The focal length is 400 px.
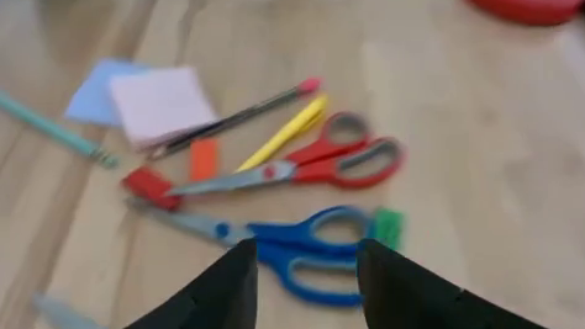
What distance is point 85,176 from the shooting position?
0.303 m

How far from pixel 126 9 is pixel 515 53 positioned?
443 millimetres

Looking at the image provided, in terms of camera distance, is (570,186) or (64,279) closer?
(64,279)

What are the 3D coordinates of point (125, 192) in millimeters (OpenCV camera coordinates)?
(-128, 22, 297)

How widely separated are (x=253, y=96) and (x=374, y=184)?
14.1 centimetres

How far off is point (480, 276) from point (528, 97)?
0.226 m

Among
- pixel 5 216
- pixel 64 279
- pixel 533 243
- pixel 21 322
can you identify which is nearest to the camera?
pixel 21 322

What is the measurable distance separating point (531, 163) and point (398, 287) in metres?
0.337

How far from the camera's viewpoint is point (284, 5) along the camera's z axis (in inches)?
19.32

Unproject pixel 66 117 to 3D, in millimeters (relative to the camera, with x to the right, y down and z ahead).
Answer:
(-199, -41, 340)

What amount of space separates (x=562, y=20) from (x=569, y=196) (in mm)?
285

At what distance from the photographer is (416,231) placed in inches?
11.88

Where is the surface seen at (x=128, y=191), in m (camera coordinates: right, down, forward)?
(-0.125, 0.021, 0.298)

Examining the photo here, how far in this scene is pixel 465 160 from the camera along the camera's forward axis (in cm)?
35.4

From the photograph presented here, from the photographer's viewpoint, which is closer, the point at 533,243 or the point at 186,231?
the point at 186,231

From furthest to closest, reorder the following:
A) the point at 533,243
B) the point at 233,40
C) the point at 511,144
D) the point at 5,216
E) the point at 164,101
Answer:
the point at 233,40 > the point at 511,144 > the point at 164,101 > the point at 533,243 > the point at 5,216

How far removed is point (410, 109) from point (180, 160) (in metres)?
0.219

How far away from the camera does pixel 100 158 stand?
1.022 ft

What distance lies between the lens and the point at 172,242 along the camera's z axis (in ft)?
0.902

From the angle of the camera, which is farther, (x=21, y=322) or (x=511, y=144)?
(x=511, y=144)

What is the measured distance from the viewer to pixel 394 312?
0.081 meters

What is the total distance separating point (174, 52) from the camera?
41.3cm

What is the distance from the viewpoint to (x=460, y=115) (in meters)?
0.391
